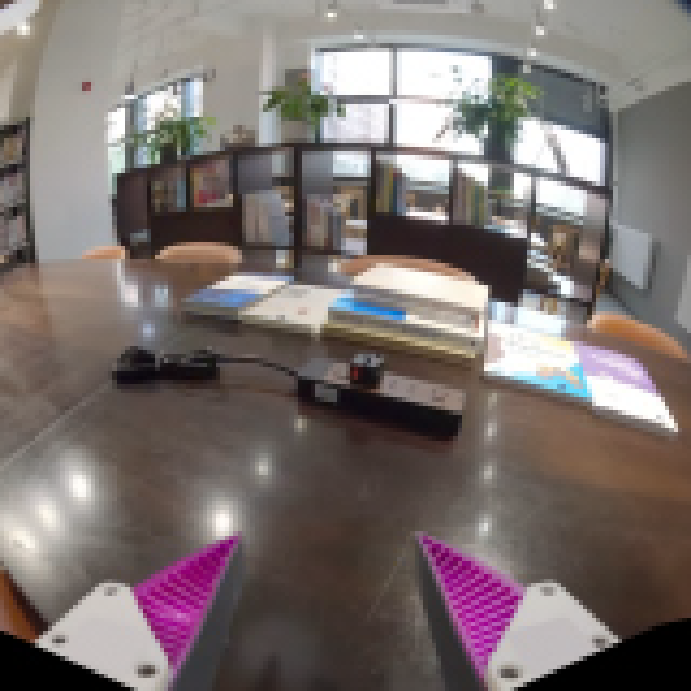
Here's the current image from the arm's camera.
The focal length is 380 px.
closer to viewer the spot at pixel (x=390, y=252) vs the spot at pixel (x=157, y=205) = spot at pixel (x=390, y=252)
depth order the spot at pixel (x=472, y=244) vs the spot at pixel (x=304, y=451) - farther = spot at pixel (x=472, y=244)
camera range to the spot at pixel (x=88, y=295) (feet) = 3.0
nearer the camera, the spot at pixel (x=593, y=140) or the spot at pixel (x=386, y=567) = spot at pixel (x=386, y=567)
